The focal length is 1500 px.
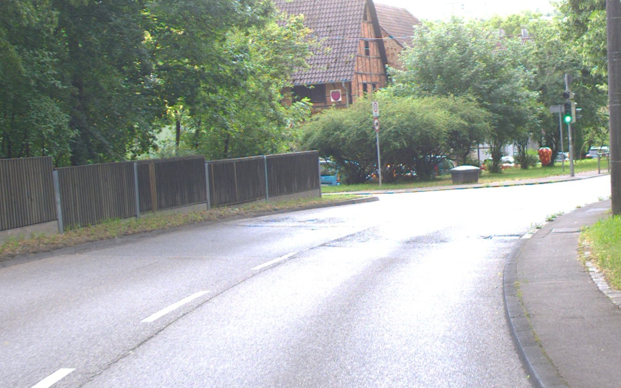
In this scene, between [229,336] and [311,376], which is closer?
[311,376]

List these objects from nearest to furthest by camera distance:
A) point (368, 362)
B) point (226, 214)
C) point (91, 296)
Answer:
point (368, 362) → point (91, 296) → point (226, 214)

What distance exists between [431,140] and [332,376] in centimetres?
5027

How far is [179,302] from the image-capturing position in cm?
1564

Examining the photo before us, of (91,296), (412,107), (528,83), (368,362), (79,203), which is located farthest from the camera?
(528,83)

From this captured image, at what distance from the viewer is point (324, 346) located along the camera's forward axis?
1211cm

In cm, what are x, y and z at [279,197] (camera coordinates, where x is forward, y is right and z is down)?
(3525, -73, 9)

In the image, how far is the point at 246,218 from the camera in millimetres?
31288

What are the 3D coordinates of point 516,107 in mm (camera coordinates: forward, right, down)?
(68369, 9386, -3903)

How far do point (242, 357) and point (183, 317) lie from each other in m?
2.76

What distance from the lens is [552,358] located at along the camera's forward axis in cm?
1090

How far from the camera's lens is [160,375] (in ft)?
34.1

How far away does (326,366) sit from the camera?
10961 millimetres

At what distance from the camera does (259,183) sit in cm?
3374

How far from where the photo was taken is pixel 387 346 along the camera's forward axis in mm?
12141

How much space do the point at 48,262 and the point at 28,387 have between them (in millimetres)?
10767

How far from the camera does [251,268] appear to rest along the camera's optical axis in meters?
20.1

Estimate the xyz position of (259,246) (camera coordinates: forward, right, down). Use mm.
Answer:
(23910, -821, 835)

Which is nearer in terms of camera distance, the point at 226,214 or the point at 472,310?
the point at 472,310

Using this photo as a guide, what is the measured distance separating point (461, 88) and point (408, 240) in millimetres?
44483

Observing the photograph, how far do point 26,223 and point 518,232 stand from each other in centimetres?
975

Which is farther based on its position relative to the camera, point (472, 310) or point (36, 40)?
point (36, 40)

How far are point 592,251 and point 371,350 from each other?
30.5 ft
